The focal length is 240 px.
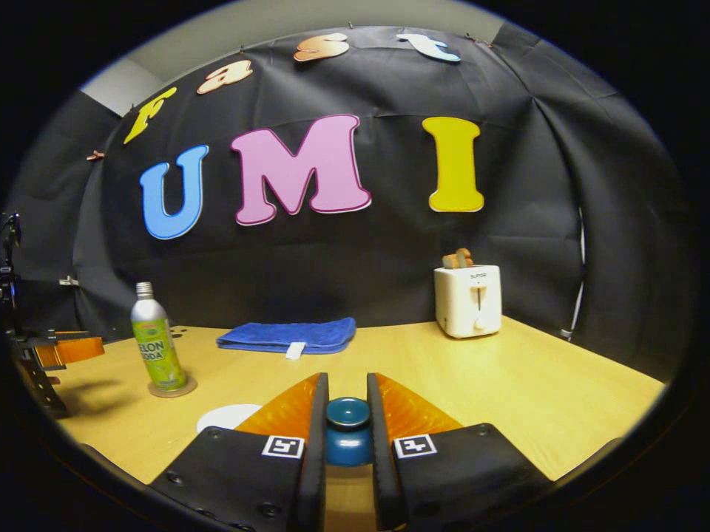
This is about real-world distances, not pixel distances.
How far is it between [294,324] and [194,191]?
590mm

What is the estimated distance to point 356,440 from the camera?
0.253 ft

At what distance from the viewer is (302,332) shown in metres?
0.62

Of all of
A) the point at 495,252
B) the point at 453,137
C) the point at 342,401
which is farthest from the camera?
the point at 495,252

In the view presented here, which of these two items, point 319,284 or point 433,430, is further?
point 319,284

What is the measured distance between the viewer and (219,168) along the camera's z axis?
0.60 metres

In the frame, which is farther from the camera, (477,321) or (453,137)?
(453,137)

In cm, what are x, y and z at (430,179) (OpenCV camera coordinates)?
(20.5, -26.8, 58.4)

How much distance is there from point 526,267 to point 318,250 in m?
0.60

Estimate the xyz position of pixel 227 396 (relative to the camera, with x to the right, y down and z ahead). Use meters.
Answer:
(-0.197, 0.229, 0.276)

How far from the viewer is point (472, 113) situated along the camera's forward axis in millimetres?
498

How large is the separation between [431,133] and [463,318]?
547 mm

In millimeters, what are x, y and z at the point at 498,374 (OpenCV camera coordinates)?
(227, 188, 284)

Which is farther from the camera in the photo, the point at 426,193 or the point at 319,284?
the point at 319,284

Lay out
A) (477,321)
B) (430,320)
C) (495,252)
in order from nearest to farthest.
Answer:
(477,321), (495,252), (430,320)

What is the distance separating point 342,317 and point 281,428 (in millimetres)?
635

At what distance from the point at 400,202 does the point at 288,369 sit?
0.54m

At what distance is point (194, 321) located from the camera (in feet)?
2.34

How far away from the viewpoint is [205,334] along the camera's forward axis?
663 millimetres

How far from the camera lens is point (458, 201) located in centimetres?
59.1

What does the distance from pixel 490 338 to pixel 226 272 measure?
759 millimetres

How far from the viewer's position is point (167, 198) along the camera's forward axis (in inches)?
23.60

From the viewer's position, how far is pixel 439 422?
74mm
